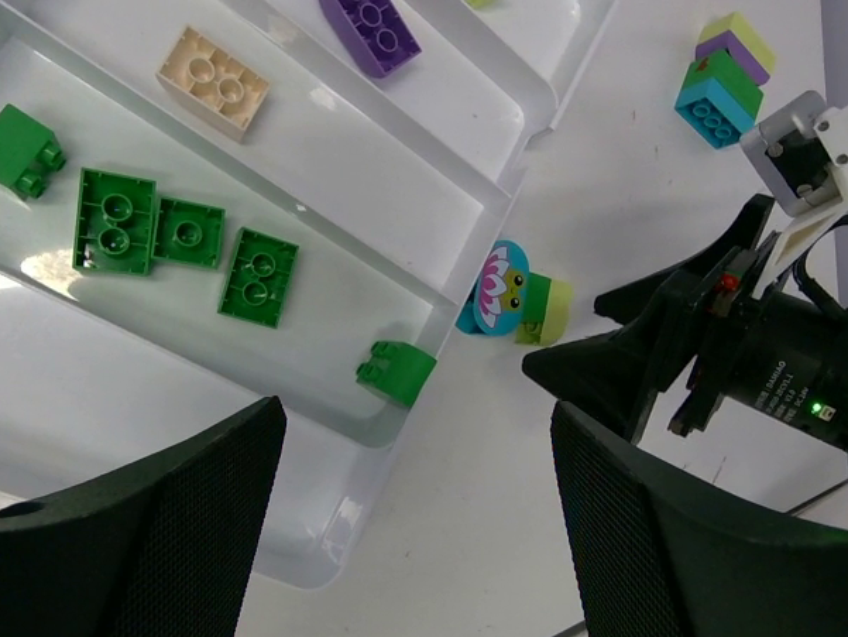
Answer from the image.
Question: Ranked by vertical place in the image, with rank 1 nearest the top edge, which of the purple brick at (x=371, y=28) or the small green brick at (x=258, y=281) has the lower-numbered rank?
Answer: the purple brick

Question: Which side of the photo, top or bottom, should a crop start from so that the small green brick at (x=258, y=281) disappears before the purple brick at (x=371, y=28)?
Answer: bottom

Question: Which image half, left or right, should the arm drop a lid in so it shares a side with the small green brick at (x=258, y=281)?
Answer: left

